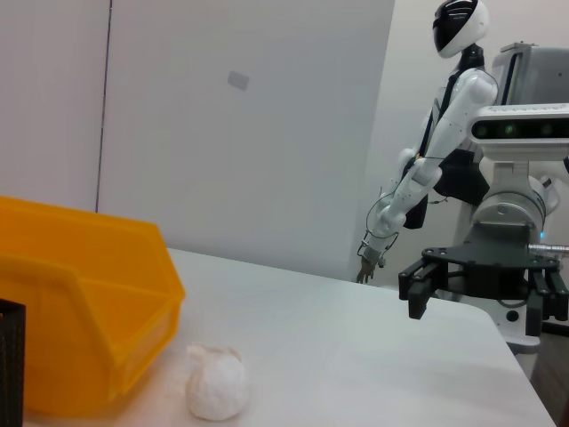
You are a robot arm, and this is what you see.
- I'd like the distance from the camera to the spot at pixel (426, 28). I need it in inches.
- In this image, the depth of the spot at pixel (426, 28) is roughly 88.1 inches.
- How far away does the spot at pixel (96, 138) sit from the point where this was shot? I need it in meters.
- The depth of the spot at pixel (96, 138) is 0.817 meters.
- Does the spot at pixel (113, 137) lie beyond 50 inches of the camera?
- no
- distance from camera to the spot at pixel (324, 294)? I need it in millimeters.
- The range from the camera to the spot at pixel (324, 294) is 716 millimeters.
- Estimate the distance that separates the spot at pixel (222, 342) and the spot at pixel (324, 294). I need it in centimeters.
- distance from the spot at pixel (222, 342) to the spot at pixel (324, 294) is roughly 20.6 centimeters
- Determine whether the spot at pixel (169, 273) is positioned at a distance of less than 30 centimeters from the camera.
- no
